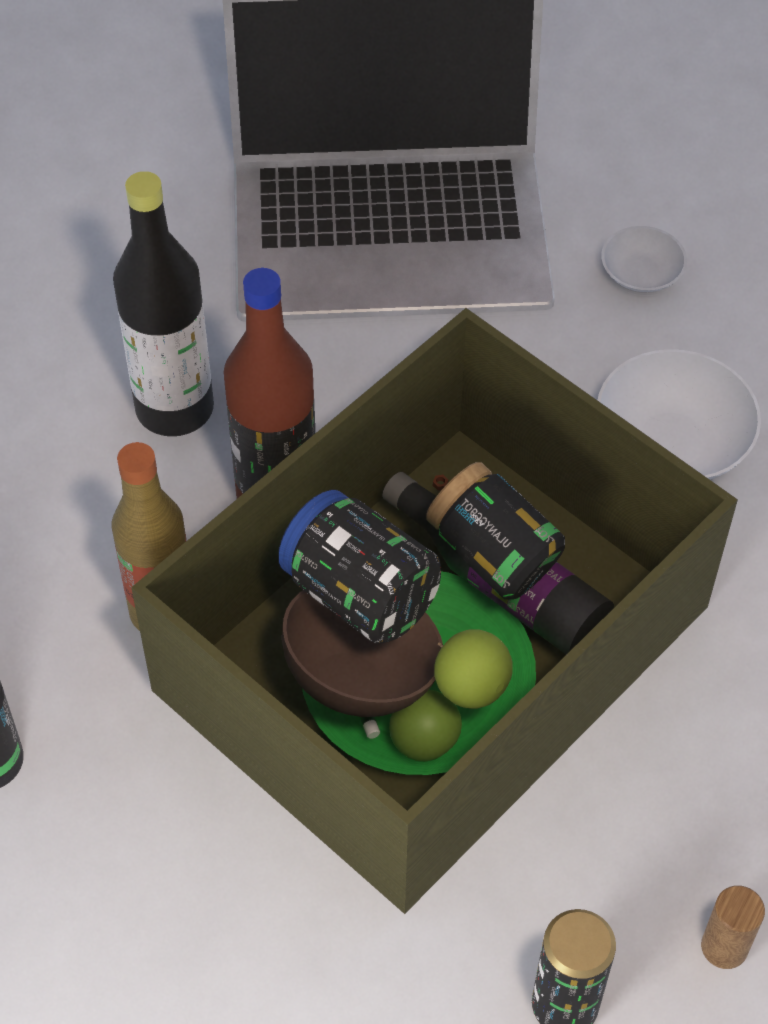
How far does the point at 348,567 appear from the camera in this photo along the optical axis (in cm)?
150.4

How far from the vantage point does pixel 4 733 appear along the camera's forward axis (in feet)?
5.09

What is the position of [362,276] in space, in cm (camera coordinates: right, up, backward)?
(-2.2, 23.6, -190.9)

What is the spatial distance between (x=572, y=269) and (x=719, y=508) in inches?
17.76

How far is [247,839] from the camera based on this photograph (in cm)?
157.8

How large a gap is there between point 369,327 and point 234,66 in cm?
30.1

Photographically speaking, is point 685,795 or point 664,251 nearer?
point 685,795

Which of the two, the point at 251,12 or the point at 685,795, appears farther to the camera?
the point at 251,12

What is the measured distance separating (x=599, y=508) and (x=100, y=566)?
0.46 metres

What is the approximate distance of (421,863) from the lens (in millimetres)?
1490

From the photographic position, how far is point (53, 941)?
5.011 ft

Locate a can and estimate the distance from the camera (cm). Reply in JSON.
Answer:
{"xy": [573, 968], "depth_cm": 137.7}

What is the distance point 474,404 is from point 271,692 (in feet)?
1.09

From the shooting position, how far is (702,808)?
159.6 centimetres

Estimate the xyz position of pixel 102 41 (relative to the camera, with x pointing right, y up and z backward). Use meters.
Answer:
(-0.313, 0.523, -2.118)

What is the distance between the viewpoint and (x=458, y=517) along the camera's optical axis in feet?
5.16

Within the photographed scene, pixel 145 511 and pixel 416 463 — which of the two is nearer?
pixel 145 511

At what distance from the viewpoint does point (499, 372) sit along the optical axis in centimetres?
169.4
